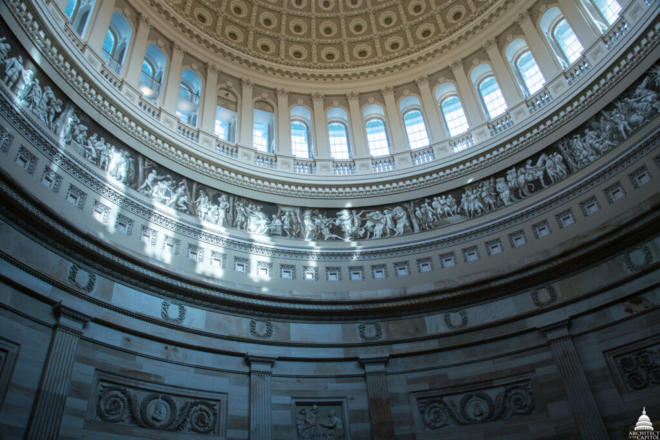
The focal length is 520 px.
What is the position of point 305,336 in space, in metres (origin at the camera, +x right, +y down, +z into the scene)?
(-0.85, 3.99, 17.73)

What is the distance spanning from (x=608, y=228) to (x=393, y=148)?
33.1ft

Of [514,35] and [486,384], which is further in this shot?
[514,35]

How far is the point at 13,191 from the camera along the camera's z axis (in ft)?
40.4

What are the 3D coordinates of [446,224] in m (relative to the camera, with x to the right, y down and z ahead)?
(4.56, 0.19, 20.14)

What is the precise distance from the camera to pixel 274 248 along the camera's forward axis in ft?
63.7

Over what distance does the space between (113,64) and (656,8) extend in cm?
1891

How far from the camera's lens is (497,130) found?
21.2 metres

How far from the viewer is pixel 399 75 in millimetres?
25516

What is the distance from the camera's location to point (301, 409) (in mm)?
16406

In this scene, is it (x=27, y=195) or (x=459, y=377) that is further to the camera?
(x=459, y=377)

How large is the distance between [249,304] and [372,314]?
4.38 meters

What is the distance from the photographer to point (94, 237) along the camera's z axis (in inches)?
556

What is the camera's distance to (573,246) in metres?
16.2

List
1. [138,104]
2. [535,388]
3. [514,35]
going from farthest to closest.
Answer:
1. [514,35]
2. [138,104]
3. [535,388]

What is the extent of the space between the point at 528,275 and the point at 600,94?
692cm

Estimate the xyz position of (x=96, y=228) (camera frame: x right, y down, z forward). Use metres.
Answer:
(-6.83, 0.25, 15.12)

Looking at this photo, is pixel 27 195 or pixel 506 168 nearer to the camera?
pixel 27 195

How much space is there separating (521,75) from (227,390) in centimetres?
1763

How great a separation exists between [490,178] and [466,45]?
25.5ft

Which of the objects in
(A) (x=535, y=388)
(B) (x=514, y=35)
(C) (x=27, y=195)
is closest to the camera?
(C) (x=27, y=195)

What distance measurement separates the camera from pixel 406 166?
22328mm

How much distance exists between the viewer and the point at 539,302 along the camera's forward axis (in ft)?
55.1
